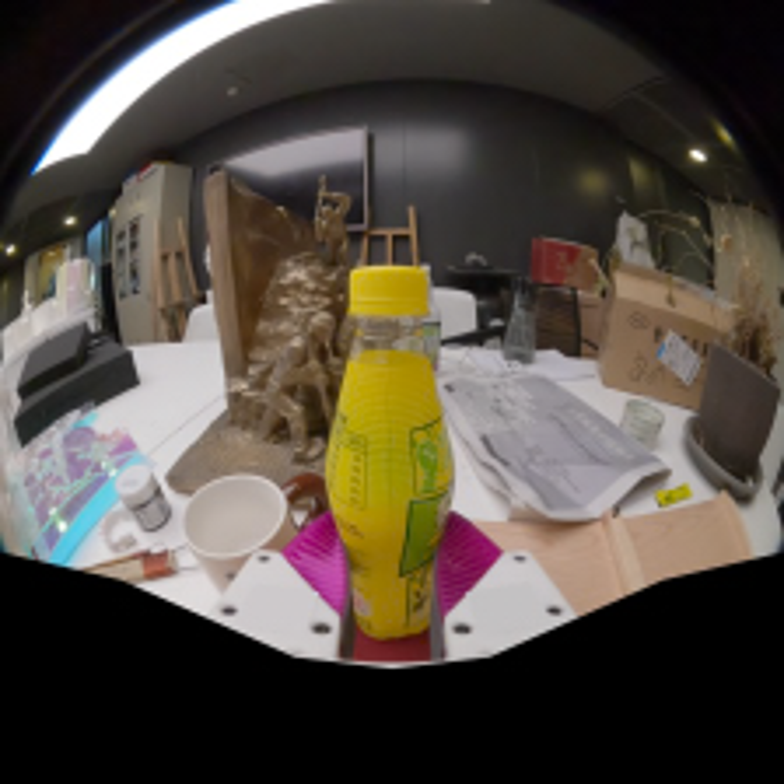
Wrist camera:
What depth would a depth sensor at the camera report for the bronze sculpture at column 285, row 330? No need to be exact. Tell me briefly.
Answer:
Around 0.40 m.
